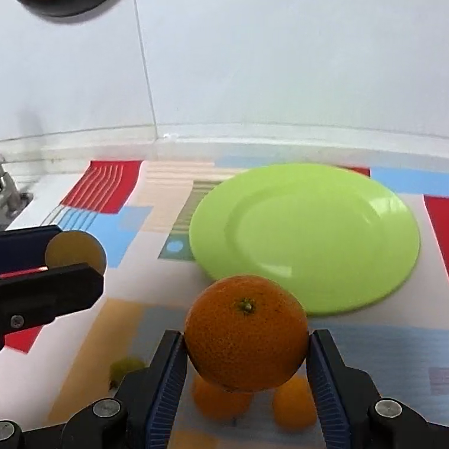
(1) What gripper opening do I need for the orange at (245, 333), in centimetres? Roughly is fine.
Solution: 4
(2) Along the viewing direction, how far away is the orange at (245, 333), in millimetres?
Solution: 101
